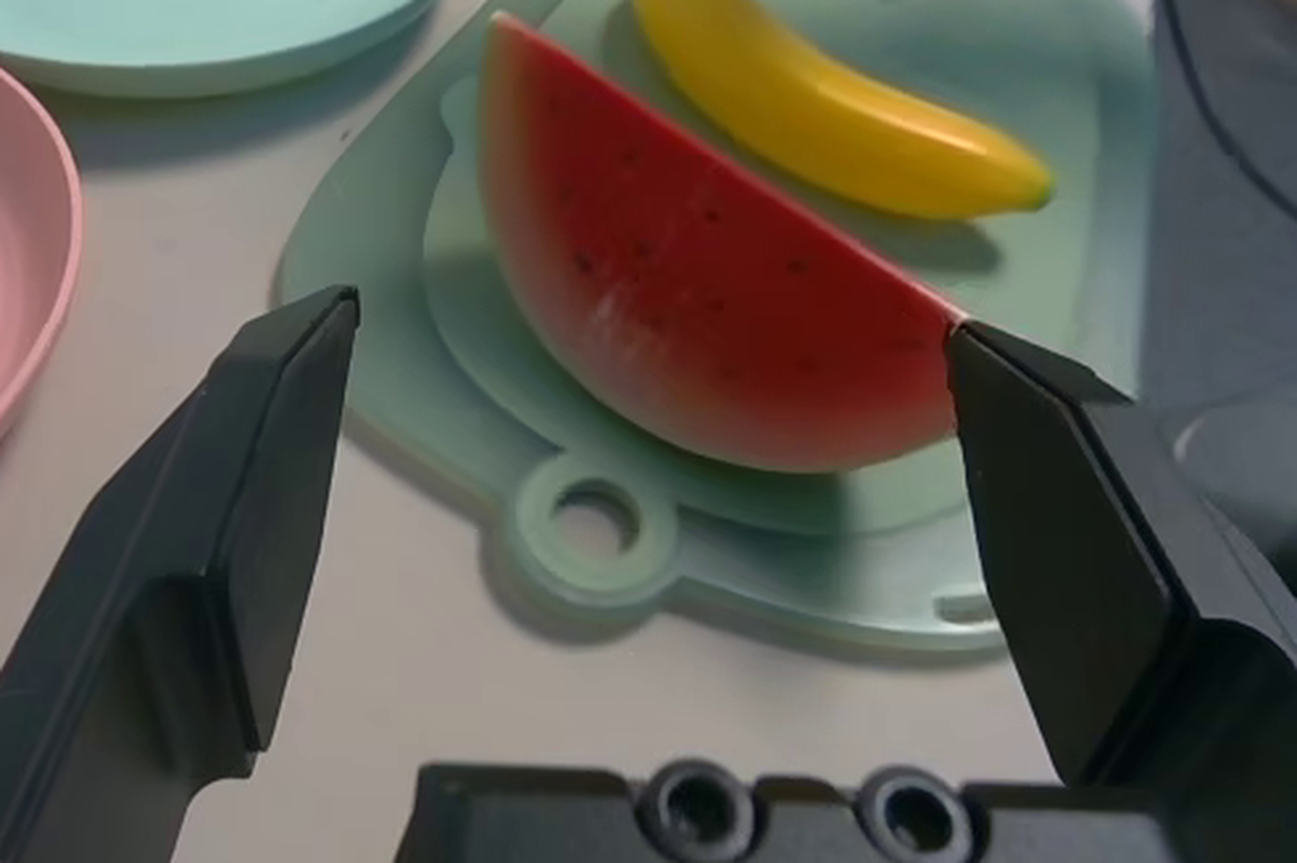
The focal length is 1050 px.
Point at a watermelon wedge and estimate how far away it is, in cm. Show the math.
Pixel: (703, 306)
Endpoints: (483, 159), (918, 445)
Size in pixels = √((918 − 483)² + (445 − 159)²) = 521 px
True size ≈ 11.1 cm
Distance from the camera = focal length × true size / size in pixels = 1050 × 11.1 / 521 = 22.4 cm
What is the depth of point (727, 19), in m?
0.314
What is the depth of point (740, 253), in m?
0.205
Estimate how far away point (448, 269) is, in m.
0.265
